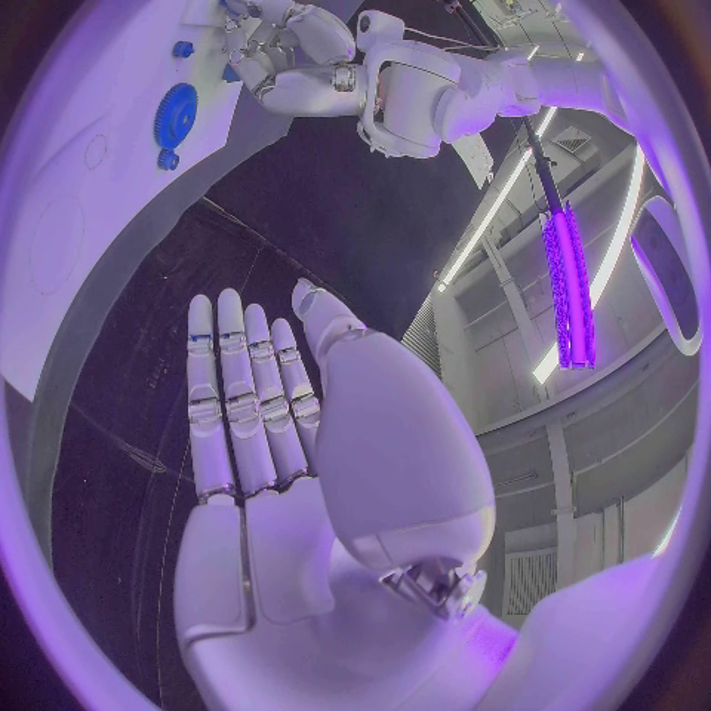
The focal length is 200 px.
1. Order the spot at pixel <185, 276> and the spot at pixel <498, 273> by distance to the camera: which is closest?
The spot at pixel <185, 276>.
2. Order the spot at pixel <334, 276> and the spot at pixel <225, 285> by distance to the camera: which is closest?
The spot at pixel <225, 285>.
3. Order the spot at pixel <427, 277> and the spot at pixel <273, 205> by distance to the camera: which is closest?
The spot at pixel <273, 205>.
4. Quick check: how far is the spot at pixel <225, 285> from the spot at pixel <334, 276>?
51.6 centimetres.
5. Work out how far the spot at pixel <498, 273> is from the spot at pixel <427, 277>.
172.6 centimetres.
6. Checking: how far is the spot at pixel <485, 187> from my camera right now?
89.9 centimetres.
